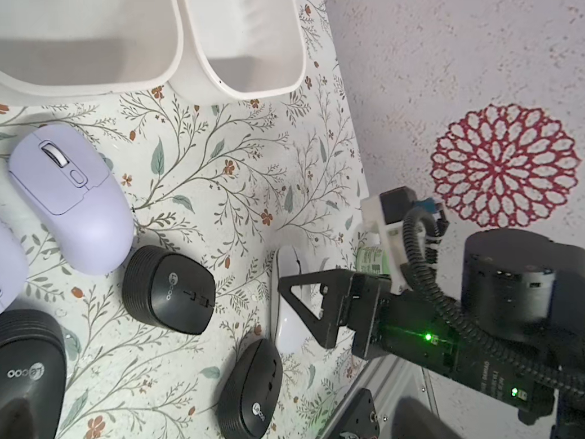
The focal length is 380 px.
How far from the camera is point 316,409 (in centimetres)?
49.0

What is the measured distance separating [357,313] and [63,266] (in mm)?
244

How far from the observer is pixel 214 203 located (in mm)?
379

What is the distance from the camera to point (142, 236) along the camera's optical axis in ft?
1.013

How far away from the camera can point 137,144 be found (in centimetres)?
31.2

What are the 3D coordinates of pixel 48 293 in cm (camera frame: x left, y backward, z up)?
(17.5, -24.3, -5.0)

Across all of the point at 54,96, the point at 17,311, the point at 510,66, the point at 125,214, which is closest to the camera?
the point at 54,96

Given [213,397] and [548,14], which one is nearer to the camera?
[213,397]

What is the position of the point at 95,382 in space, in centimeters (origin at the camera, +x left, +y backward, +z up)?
(15.0, -26.7, -11.6)

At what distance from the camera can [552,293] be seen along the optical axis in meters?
0.270

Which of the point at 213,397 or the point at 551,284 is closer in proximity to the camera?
the point at 551,284

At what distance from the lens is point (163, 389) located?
315mm

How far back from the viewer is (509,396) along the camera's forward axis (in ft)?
0.995

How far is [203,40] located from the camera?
0.367 m

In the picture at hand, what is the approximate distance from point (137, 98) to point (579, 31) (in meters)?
0.537

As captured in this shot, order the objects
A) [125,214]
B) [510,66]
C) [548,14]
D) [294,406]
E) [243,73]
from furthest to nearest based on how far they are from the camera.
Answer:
[510,66] → [548,14] → [294,406] → [243,73] → [125,214]

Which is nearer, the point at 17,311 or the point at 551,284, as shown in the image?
the point at 17,311

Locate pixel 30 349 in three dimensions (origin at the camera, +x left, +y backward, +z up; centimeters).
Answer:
(16.0, -20.6, -7.5)

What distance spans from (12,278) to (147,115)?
0.174 metres

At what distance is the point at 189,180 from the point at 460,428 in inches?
27.63

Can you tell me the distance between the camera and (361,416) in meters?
0.557

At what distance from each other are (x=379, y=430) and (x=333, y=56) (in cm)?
53.0

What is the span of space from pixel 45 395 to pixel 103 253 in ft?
0.298
